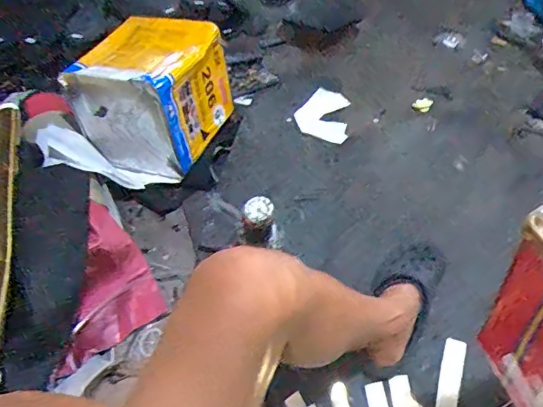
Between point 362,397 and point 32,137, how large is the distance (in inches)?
31.23

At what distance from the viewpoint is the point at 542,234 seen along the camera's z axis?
384mm

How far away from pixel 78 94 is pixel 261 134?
0.395m

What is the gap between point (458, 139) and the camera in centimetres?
113.0

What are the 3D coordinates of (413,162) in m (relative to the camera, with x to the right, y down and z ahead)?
(0.337, -0.097, 1.137)

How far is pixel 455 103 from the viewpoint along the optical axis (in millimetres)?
1182

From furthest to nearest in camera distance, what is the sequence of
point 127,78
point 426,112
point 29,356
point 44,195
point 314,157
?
1. point 426,112
2. point 314,157
3. point 44,195
4. point 127,78
5. point 29,356

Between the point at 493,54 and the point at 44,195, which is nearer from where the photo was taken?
the point at 44,195

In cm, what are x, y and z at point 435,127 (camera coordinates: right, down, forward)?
(38.9, -17.9, 113.9)

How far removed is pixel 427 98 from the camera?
3.865 ft

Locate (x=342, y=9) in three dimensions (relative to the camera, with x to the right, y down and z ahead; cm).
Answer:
(17.9, -49.3, 121.6)

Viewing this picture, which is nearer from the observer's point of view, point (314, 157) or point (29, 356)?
point (29, 356)

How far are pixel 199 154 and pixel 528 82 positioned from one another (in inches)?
33.10

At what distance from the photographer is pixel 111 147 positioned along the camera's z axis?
1021 millimetres

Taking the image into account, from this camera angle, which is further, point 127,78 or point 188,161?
point 188,161

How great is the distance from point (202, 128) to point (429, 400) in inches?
26.44

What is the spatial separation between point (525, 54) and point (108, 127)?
1.060 metres

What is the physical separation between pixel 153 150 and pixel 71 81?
0.681 ft

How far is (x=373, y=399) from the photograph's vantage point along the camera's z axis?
29.67 inches

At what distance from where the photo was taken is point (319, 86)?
1199 millimetres

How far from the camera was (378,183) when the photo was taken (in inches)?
43.06

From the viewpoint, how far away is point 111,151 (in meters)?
1.022

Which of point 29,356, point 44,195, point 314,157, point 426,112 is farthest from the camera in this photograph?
point 426,112
